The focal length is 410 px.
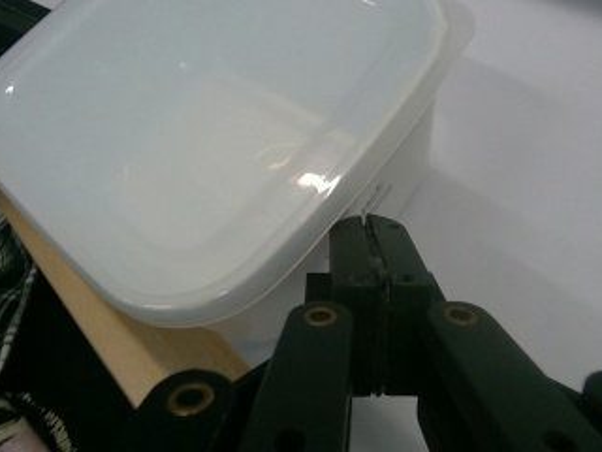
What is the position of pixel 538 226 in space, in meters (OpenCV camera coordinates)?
(0.082, 0.000, 0.135)

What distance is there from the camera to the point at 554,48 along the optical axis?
6.36 inches

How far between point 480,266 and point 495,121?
2.37 inches

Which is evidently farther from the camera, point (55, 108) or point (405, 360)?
point (55, 108)

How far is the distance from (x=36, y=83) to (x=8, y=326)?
172 mm

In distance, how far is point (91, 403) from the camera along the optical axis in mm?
215

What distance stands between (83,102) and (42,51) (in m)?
0.02

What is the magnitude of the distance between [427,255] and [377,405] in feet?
0.17

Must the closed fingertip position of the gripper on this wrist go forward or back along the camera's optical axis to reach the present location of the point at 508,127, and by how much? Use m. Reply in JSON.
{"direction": "forward", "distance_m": 0.041}

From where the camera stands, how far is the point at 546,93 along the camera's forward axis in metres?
0.15

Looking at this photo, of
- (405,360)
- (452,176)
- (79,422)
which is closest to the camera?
(405,360)

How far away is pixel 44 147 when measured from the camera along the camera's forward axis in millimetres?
110

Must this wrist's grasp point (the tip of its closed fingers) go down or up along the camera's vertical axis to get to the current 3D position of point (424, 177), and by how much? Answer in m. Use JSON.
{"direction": "up", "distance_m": 0.025}

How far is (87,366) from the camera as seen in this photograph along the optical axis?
8.77 inches

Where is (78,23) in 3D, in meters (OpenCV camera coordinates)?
(-0.070, -0.064, 0.132)

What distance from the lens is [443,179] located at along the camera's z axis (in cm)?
15.2

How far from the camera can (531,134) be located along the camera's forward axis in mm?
149

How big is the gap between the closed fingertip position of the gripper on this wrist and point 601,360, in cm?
8.1

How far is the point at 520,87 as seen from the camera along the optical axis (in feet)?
0.52

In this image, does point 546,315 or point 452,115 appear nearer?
point 546,315

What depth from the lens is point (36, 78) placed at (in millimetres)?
125

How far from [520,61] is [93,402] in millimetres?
258

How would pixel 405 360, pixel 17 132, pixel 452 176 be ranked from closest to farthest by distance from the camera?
pixel 405 360 → pixel 17 132 → pixel 452 176

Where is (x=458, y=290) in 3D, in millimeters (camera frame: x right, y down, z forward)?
(53, 22, 135)

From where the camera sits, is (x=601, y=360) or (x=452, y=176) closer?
(x=601, y=360)

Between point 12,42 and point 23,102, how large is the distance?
51mm

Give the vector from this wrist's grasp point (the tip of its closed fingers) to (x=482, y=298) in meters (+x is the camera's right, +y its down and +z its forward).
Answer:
(0.044, 0.018, 0.020)
